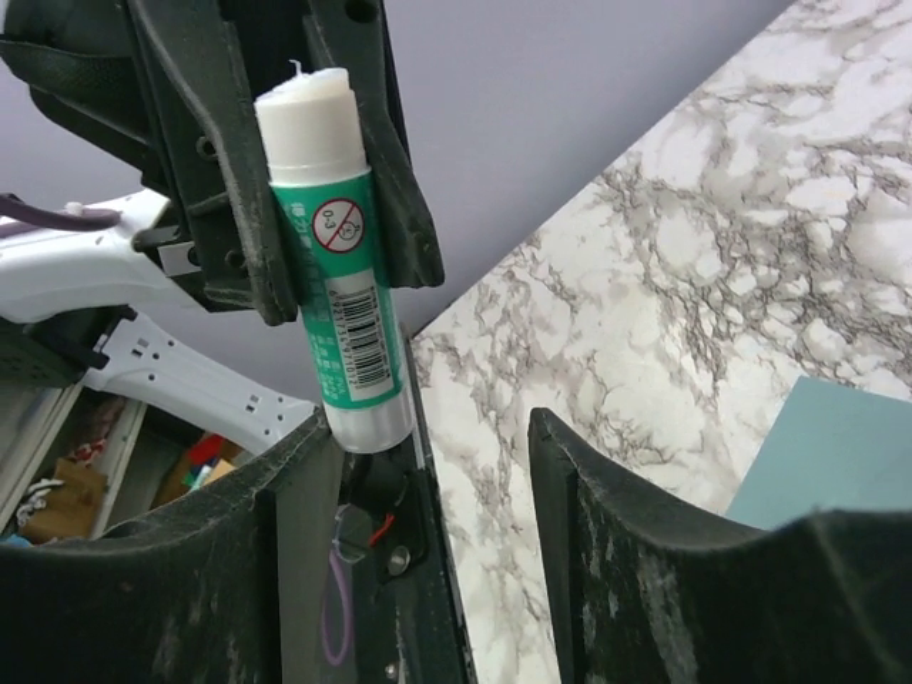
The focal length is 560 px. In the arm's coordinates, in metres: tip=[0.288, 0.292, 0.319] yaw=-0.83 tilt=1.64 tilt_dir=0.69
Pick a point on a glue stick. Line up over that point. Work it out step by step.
Glue stick: pixel (308, 114)
Going straight down, the gripper lands at: (792, 670)
Offset right in the image: about 0.038 m, after correcting for the viewing angle (in raw pixels, the point is left of the landing spot)
Offset up in the image: about -0.003 m
Image right, in the arm's axes = (cos(yaw), sin(yaw)) = (cos(-0.83), sin(-0.83)) = (0.675, -0.738)
Image up, in the arm's axes = (-sin(yaw), cos(yaw)) = (0.738, 0.675)
Move = offset right * image right + offset up * image up = 0.038 * (0.675, -0.738) + (-0.003) * (0.738, 0.675) = (0.023, -0.030) m
Goal = tip + move = (0.288, 0.292) + (0.023, -0.030) = (0.311, 0.262) m
Length of the move = sqrt(0.023^2 + (-0.030)^2) = 0.038 m
Lined up to begin with (within 0.02 m)? 0.038 >= 0.02, so no
